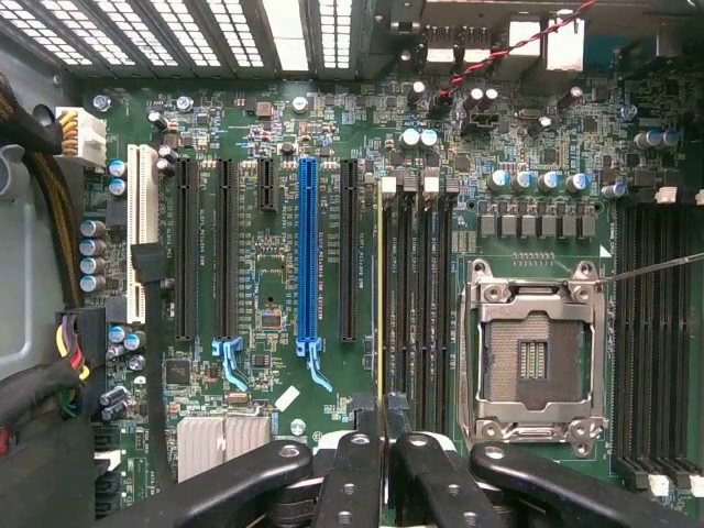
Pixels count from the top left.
distance from camera to the surface at 293,383 (centimetres)? Format: JSON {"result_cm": 22.2}
Report the depth value at the surface at 110,355. In centimetres, please. Format: JSON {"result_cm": 20.9}
Give the depth of the surface at 277,382 relative to the camera. In centimetres, please. Format: JSON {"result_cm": 22.2}
